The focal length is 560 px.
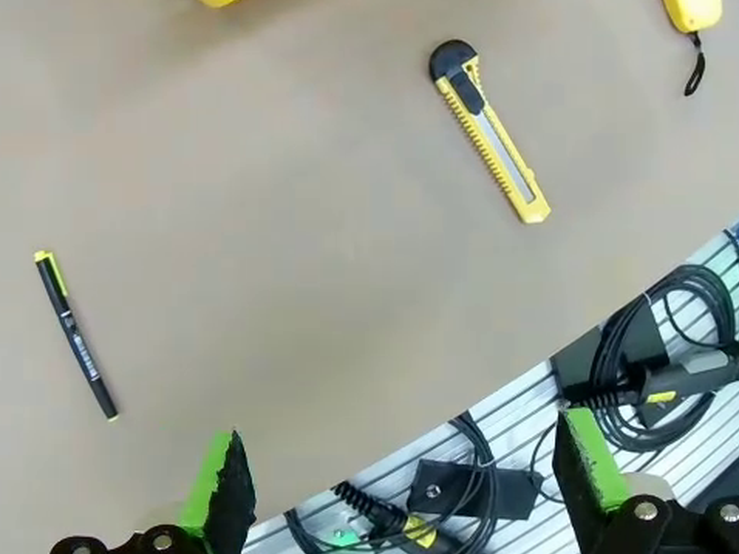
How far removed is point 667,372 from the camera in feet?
1.834

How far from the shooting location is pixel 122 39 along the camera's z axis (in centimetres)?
34.1

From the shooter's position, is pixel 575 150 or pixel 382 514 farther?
pixel 382 514

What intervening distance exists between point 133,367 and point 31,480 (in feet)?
0.486

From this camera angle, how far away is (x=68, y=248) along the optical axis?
35.9cm

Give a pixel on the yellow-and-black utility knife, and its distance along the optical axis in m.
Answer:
(490, 152), 0.383 m

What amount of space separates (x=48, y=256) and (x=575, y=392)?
528 millimetres

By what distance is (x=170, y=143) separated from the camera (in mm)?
358

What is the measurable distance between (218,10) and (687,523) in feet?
1.260

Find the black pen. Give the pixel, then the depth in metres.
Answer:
[76,335], 0.364 metres

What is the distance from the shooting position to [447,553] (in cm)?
57.0

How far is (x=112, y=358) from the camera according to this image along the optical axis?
1.234ft

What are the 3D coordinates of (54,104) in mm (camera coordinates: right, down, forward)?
(-223, -121, 341)

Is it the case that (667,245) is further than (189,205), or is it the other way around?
(667,245)

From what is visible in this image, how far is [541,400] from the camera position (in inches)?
23.34

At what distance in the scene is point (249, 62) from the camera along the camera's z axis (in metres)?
0.357

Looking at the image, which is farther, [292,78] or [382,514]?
[382,514]

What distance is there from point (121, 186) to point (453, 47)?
25.1 centimetres

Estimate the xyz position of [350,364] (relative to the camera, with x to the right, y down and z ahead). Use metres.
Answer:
(-0.014, 0.063, 0.402)
